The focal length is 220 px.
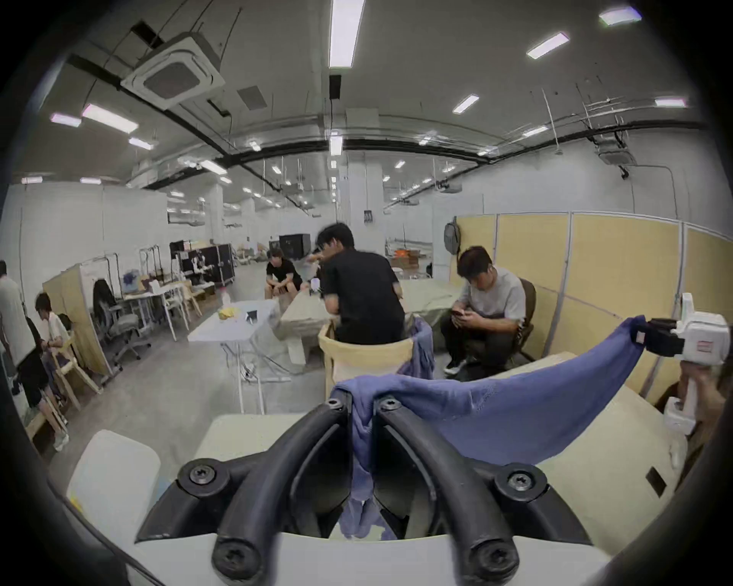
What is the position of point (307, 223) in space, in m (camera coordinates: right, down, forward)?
(-2.003, -2.383, 6.920)

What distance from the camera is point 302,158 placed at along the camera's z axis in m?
6.047

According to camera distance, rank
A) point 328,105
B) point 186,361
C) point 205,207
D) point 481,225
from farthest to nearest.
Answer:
point 205,207 → point 328,105 → point 481,225 → point 186,361

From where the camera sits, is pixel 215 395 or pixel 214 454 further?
pixel 215 395

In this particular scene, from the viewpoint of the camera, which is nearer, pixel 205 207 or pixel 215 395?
pixel 215 395

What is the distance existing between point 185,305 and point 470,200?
15.960ft

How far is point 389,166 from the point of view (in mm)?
6893

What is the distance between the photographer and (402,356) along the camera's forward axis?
878 millimetres

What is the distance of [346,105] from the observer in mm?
4911

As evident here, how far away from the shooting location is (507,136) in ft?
18.459

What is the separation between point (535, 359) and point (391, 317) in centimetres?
161.3

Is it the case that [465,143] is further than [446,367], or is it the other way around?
[465,143]

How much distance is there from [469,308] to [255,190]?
7.627 metres

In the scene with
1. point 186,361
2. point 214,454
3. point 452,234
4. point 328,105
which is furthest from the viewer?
point 328,105

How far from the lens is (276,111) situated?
441.9cm

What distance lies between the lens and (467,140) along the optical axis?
6.030 meters

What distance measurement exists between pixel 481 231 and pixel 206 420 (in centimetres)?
333.1

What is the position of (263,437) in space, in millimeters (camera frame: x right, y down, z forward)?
(-379, 527, 631)

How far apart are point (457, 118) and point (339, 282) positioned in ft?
26.124

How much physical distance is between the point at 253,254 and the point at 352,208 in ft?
12.531

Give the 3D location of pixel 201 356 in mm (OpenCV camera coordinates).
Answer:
(-1916, 719, 1986)

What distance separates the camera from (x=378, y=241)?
628.3cm

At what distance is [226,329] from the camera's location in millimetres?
1057
